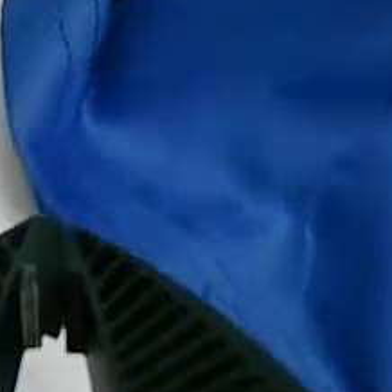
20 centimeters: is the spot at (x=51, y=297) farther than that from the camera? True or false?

false

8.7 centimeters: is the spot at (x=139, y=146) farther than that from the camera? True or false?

true

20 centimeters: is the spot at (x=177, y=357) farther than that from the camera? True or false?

false

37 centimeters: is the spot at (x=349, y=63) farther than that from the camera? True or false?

false

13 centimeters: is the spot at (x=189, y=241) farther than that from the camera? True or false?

true

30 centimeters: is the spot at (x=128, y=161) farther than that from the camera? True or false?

false

